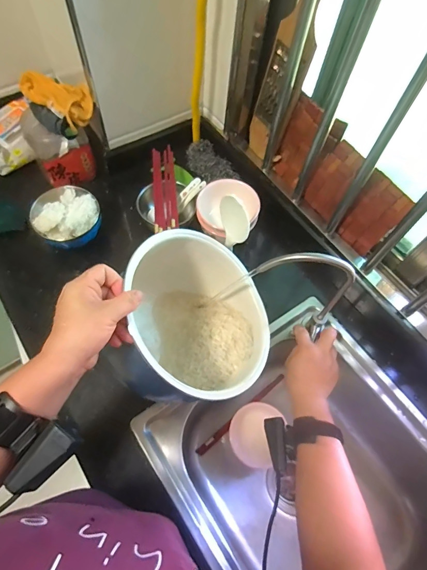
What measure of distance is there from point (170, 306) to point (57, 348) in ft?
0.843

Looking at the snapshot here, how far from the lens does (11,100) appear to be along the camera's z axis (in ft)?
2.542

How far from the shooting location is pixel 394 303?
0.654 metres

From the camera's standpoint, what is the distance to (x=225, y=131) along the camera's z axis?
0.764 m

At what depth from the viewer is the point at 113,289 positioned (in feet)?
1.293

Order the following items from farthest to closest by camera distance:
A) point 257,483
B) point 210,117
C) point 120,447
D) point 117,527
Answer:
point 210,117 → point 257,483 → point 120,447 → point 117,527

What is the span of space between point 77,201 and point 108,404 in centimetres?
36.1

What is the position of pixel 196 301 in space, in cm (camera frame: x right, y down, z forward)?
(-3.0, 2.9, 60.0)

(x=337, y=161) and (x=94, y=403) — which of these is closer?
(x=94, y=403)

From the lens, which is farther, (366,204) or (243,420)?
(243,420)

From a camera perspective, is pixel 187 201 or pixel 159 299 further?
pixel 187 201

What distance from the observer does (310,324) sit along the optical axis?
609mm

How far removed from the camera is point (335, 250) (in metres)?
0.678

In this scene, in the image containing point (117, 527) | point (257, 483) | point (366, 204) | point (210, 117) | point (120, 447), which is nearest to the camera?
point (117, 527)

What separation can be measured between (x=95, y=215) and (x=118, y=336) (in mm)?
334

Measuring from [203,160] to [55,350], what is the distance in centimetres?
55.2

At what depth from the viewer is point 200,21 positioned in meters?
0.590

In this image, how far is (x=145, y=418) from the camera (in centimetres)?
54.4

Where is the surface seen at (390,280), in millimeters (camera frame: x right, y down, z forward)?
(336, -8, 658)

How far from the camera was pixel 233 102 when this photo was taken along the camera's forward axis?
69.7 centimetres

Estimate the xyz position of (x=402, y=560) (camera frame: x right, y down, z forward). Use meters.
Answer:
(0.336, 0.490, 0.614)

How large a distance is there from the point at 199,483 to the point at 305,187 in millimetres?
590

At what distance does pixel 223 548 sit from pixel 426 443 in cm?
36.0
